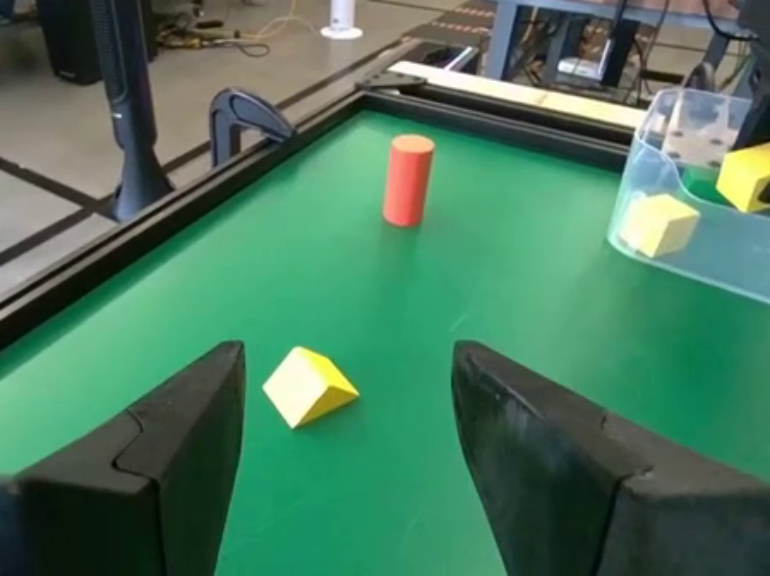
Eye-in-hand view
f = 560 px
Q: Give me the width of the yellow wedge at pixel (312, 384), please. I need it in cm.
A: Around 3.5 cm.
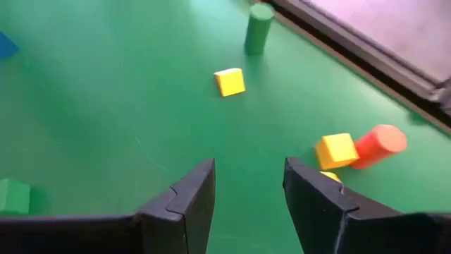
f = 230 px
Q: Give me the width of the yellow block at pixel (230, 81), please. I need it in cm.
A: Around 3.4 cm.
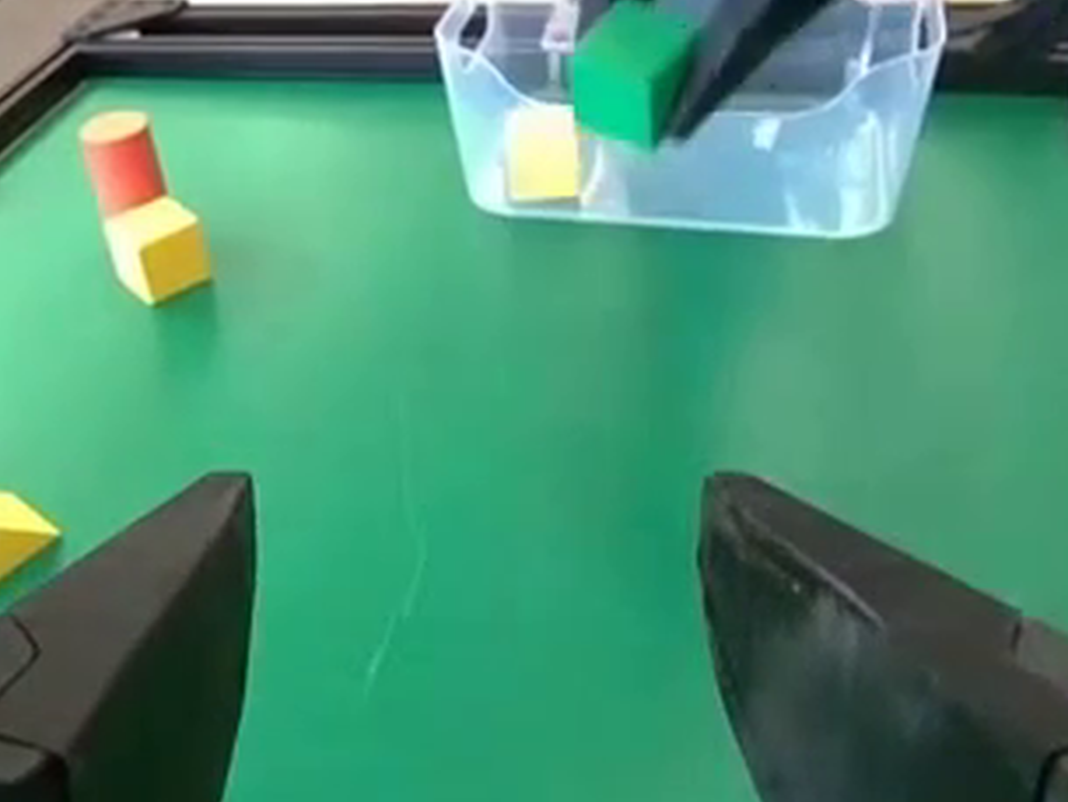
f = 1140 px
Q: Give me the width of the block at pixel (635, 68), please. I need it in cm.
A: Around 3.2 cm.
